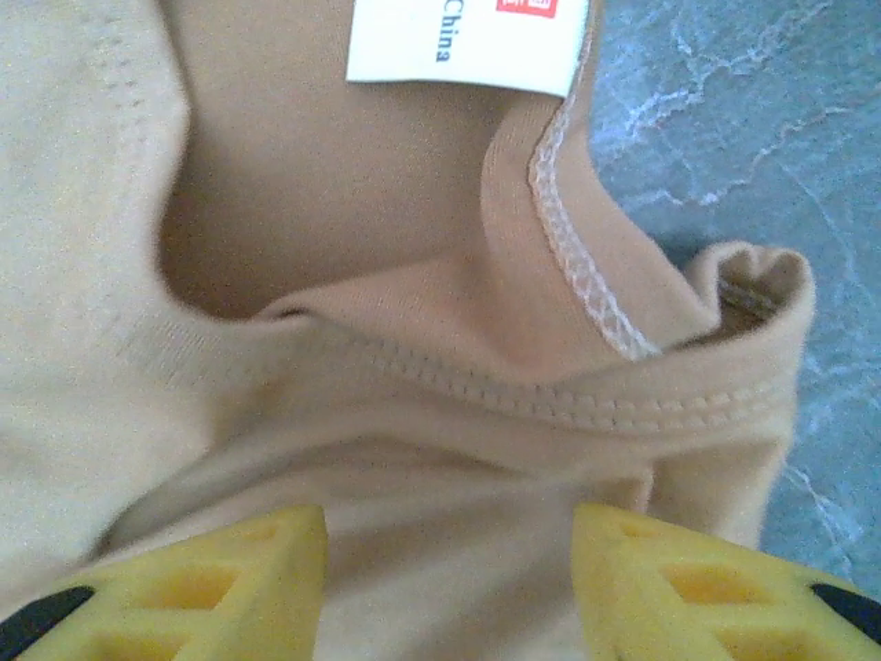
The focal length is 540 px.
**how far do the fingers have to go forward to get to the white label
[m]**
0.023 m

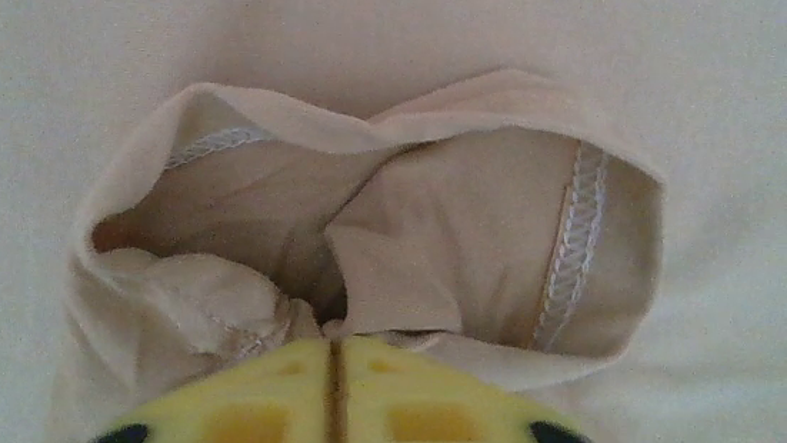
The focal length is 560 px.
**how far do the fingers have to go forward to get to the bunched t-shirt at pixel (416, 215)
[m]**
0.020 m

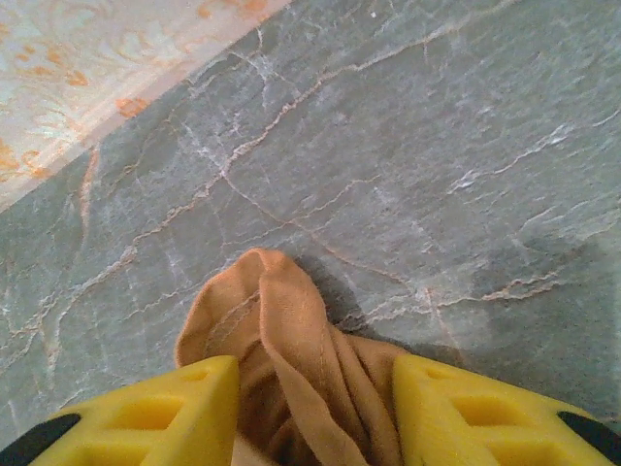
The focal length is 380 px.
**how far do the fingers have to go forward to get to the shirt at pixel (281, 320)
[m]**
0.010 m

